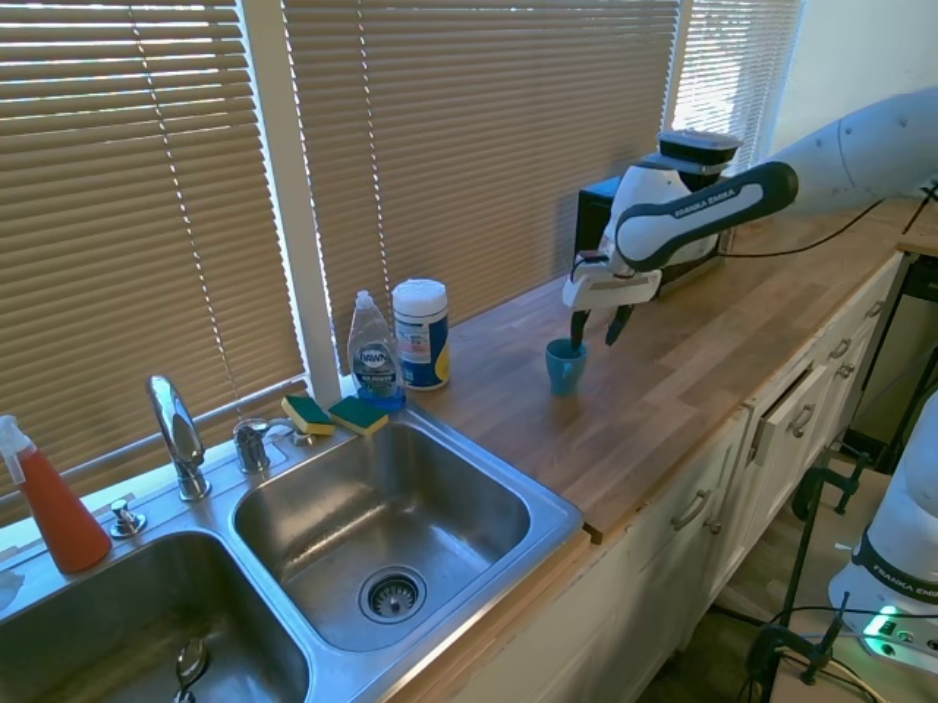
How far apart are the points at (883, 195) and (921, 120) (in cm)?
8.9
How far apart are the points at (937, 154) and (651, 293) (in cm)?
50.0
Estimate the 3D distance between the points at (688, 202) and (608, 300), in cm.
27.9
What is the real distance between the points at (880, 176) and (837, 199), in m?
0.05
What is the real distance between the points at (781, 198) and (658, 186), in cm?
22.5
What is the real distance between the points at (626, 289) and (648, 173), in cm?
21.5
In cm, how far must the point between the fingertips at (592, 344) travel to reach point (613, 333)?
4.6
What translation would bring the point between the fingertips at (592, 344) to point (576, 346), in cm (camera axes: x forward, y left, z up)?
-3.5, 3.7, -0.3
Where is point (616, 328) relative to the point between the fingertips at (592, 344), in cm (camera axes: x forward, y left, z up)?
-0.4, -4.3, 3.0
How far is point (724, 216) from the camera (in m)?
0.77
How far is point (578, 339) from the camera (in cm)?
107.8
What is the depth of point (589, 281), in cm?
99.4
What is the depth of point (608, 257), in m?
0.99
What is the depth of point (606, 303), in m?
1.05
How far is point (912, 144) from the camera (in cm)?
63.5
